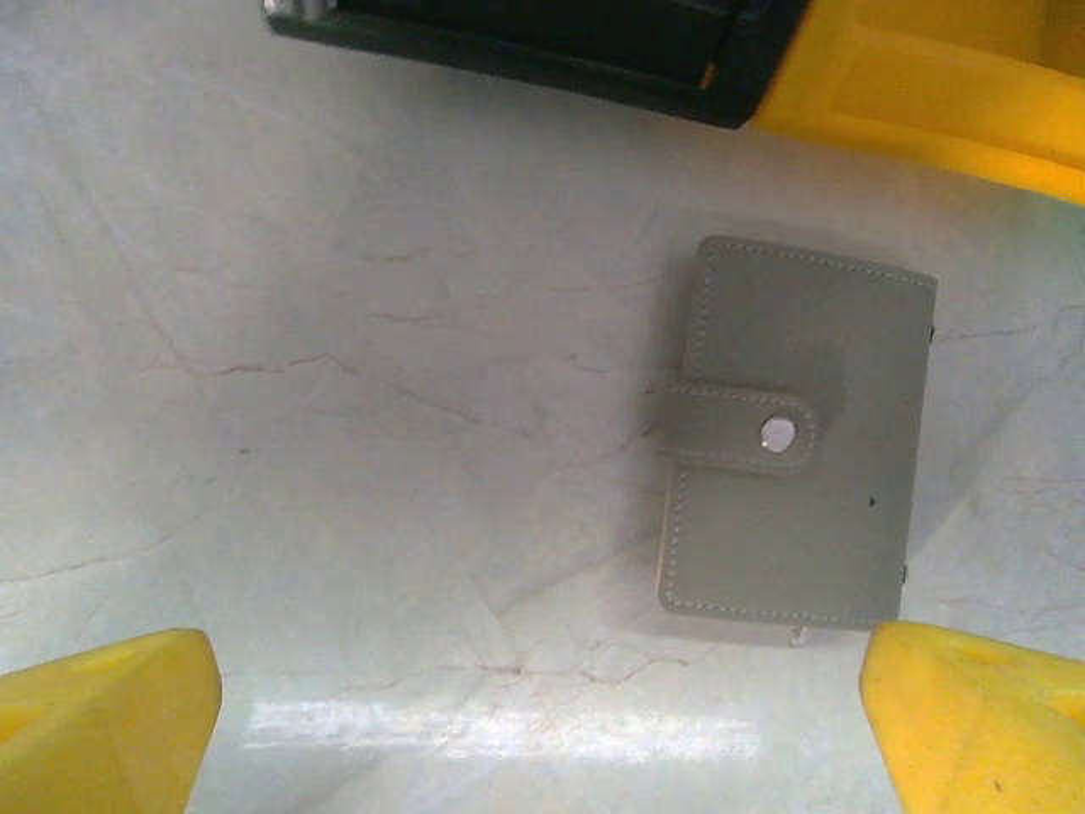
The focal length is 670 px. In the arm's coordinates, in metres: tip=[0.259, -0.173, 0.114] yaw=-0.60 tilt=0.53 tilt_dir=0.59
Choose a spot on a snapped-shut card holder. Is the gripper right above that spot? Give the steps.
Snapped-shut card holder: pixel (795, 448)
Where the gripper would land: (461, 546)
Error right in the image ≈ 0.086 m
Error up in the image ≈ 0.028 m
Image right, in the arm's axes = (cos(yaw), sin(yaw)) = (cos(-0.60), sin(-0.60)) = (0.825, -0.565)
Image up, in the arm's axes = (-sin(yaw), cos(yaw)) = (0.565, 0.825)
Move = error right · image right + error up · image up = 0.086 · (0.825, -0.565) + 0.028 · (0.565, 0.825) = (0.087, -0.025) m
New position = tip + move = (0.259, -0.173) + (0.087, -0.025) = (0.346, -0.198) m
Length of the move = √(0.087² + (-0.025)²) = 0.091 m
Lined up (within 0.02 m)? 0.091 ≥ 0.02, so no
